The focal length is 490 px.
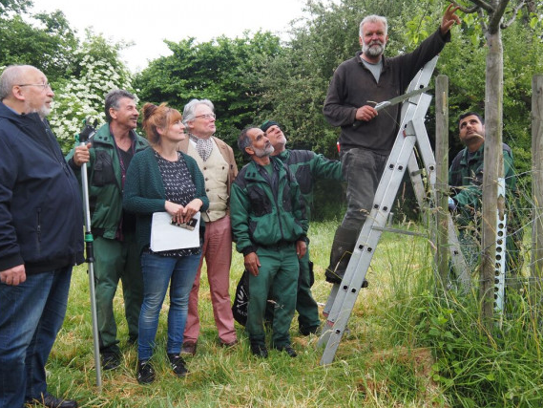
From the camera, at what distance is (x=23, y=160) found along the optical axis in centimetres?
308

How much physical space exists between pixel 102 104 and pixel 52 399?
26.8 feet

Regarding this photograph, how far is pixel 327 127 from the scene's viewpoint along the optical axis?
56.8 ft

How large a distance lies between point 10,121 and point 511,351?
3.37 metres

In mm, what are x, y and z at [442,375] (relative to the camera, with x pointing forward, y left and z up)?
(3092, -1088, -1088)

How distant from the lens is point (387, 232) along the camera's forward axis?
3817 mm

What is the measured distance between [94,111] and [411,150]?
7265mm

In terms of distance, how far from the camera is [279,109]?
17544 mm

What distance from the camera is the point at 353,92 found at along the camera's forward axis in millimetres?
4239

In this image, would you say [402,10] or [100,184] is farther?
[402,10]

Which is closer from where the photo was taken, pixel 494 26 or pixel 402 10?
pixel 494 26

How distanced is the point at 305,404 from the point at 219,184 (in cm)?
243

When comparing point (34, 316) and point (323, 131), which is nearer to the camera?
point (34, 316)

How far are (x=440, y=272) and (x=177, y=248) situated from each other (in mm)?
1992

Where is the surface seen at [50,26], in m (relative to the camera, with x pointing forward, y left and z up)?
(23.92, 10.62, 8.52)

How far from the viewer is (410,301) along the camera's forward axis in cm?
345

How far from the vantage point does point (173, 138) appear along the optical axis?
4.07m

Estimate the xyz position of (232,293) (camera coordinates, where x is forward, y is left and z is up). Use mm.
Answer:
(6520, 518, -1191)

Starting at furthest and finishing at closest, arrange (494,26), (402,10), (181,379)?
(402,10), (181,379), (494,26)

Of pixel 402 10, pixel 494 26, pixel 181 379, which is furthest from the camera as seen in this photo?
pixel 402 10

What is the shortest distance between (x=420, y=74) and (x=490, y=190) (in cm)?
119

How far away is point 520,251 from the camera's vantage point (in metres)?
3.30

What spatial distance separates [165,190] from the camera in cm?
403
